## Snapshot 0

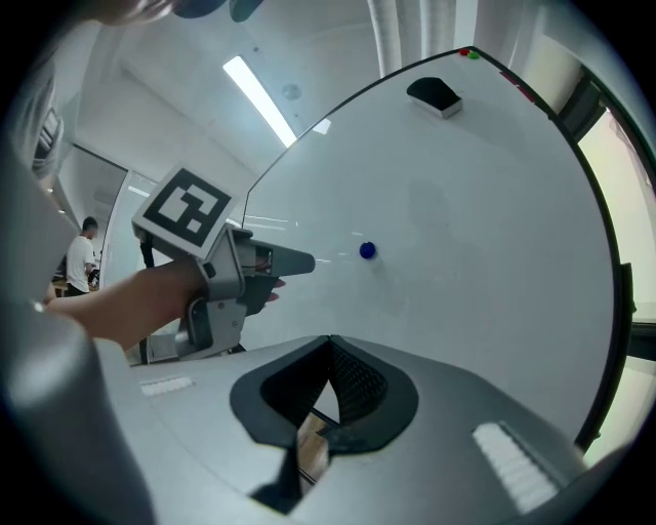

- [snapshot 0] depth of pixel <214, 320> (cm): 11.3
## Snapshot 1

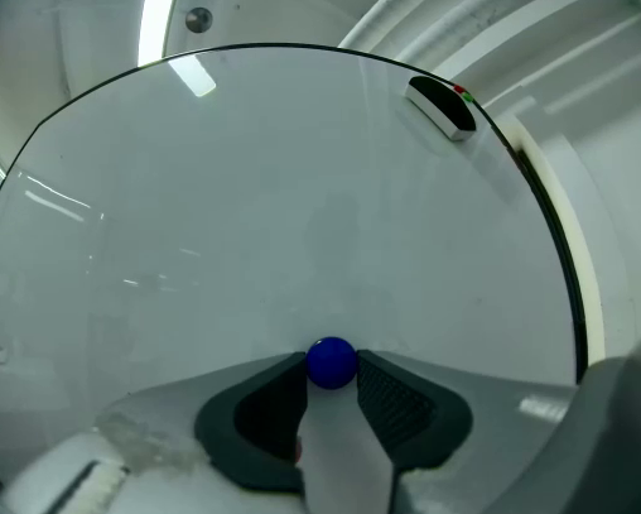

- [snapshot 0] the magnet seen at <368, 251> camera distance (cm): 26.3
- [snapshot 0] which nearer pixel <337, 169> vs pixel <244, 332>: pixel <337, 169>
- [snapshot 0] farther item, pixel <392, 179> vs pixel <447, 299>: pixel <392, 179>
